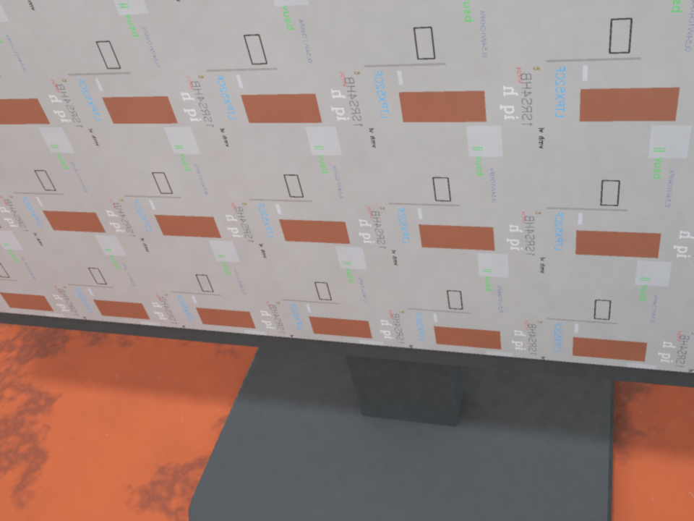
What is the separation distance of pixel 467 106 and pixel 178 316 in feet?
0.68

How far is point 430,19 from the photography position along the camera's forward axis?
0.25 m

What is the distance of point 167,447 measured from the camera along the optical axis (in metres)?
0.46

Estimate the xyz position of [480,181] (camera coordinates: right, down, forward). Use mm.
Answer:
(51, -30, 293)

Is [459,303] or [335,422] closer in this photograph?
[459,303]

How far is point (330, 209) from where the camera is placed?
0.32 metres

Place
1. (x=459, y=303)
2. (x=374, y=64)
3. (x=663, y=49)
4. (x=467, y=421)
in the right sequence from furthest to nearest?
(x=467, y=421) → (x=459, y=303) → (x=374, y=64) → (x=663, y=49)

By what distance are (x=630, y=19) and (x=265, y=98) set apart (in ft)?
0.43

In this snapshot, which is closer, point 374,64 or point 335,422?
point 374,64

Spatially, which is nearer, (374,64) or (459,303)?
(374,64)

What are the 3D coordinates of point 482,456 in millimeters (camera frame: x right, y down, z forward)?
(72, 105, 410)

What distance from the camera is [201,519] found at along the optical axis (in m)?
0.41

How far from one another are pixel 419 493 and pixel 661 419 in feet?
0.46

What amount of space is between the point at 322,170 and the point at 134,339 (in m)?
0.28

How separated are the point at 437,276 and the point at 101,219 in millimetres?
162

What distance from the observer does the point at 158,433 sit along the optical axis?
473mm

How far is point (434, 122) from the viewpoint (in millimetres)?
280

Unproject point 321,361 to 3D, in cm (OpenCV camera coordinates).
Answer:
(-1.6, 6.3, 47.9)

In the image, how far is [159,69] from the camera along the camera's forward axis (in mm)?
295

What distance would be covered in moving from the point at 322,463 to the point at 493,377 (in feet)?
0.36

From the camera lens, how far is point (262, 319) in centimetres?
38.8

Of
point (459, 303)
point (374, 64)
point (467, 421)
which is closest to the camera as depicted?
point (374, 64)

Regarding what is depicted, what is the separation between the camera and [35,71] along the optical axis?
0.31m
